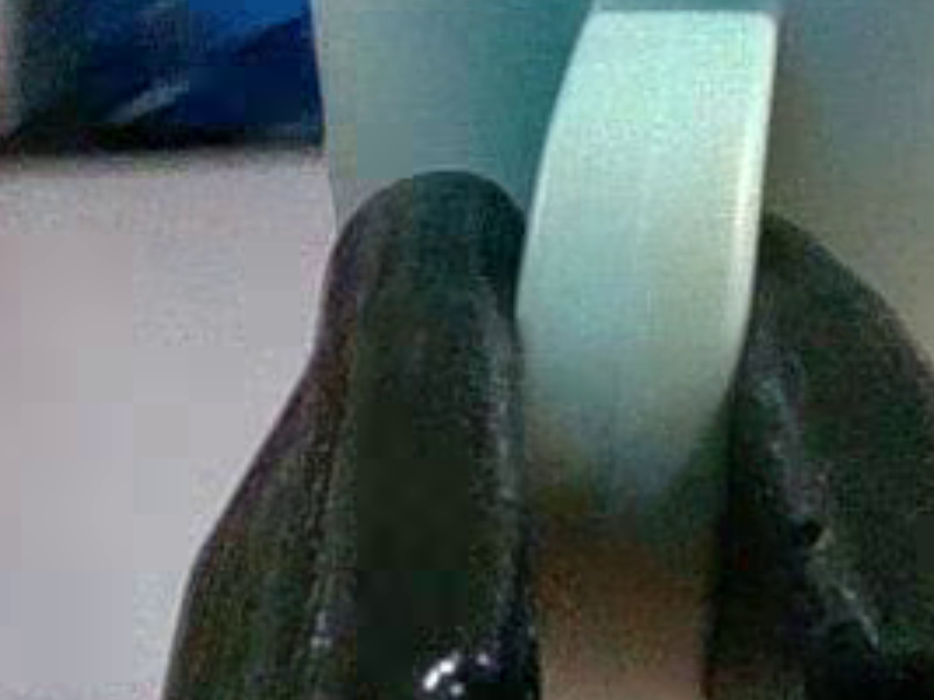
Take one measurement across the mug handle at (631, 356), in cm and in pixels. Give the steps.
Real span: about 1.1 cm
Edges: (522, 344), (731, 368)
Span in pixels = sqrt((731 - 522)^2 + (368 - 344)^2) = 210 px
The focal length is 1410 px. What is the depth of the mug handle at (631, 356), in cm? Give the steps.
Distance = focal length * real span / span in pixels = 1410 * 1.1 / 210 = 7.4 cm
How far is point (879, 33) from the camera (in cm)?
9.5
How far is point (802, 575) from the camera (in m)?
0.062
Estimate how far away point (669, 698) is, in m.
0.078
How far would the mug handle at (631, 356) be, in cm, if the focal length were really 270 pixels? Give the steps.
Distance = focal length * real span / span in pixels = 270 * 1.1 / 210 = 1.4 cm
